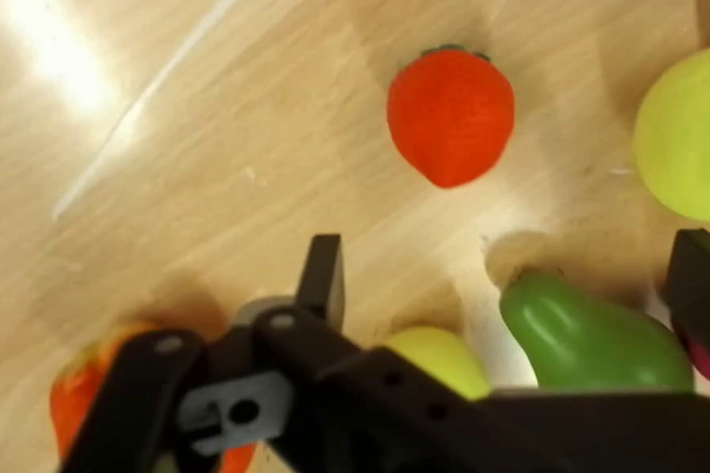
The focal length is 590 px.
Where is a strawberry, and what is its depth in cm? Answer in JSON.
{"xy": [452, 116], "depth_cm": 18.6}
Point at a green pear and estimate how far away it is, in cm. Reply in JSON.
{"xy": [596, 336], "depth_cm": 24.0}
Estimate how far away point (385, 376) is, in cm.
9.0
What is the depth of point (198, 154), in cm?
22.9
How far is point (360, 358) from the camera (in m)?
0.10
